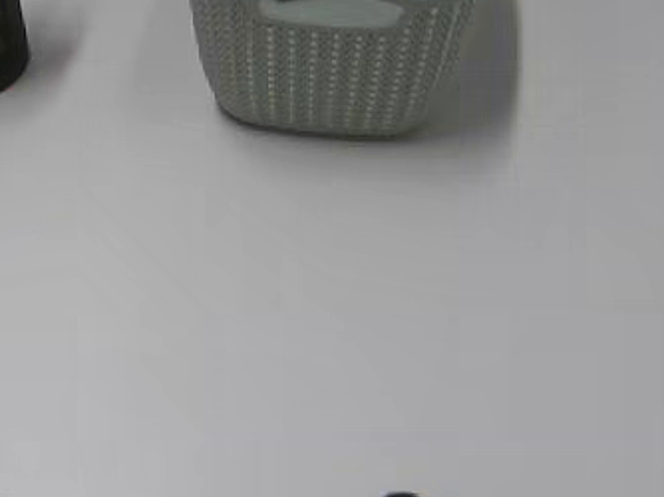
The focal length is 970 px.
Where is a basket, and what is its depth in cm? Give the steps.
Location: (352, 60)
Endpoints: (197, 34), (462, 34)
Apparent span = 462 - 197 = 265 px
Physical span ≈ 12.8 cm
Distance from the camera = focal length * physical span / apparent span = 970 * 12.8 / 265 = 46.9 cm
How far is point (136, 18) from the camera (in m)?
0.583
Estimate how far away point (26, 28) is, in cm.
58.2
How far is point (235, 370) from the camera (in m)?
0.425
